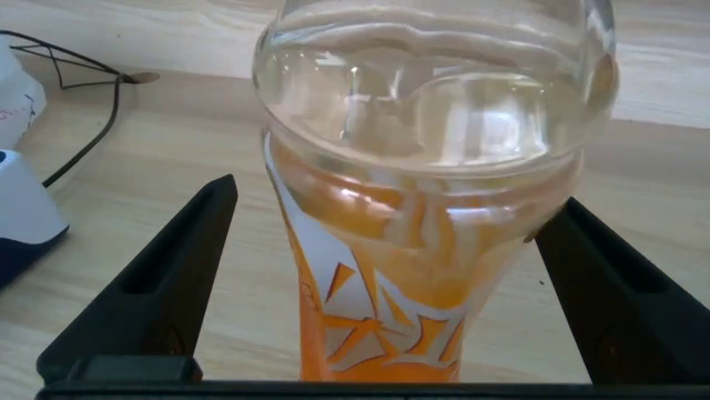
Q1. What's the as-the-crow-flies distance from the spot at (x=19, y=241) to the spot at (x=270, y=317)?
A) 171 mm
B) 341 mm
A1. A)

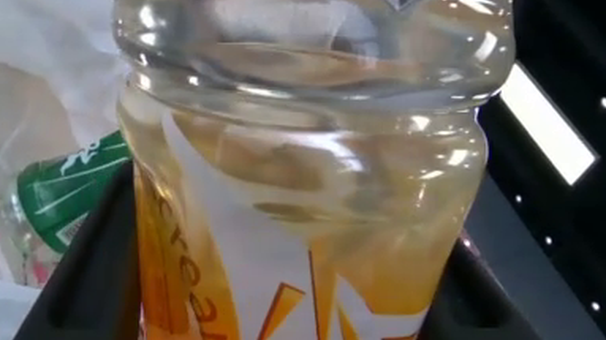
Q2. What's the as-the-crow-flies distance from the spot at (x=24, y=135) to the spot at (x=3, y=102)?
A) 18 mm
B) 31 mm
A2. B)

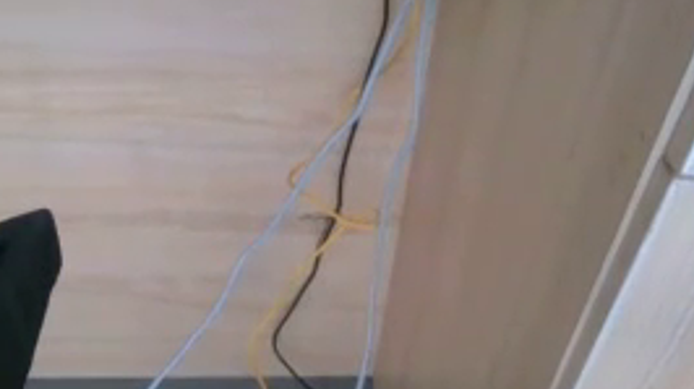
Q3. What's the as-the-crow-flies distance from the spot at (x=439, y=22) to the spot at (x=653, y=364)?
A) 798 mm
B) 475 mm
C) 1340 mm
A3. B)

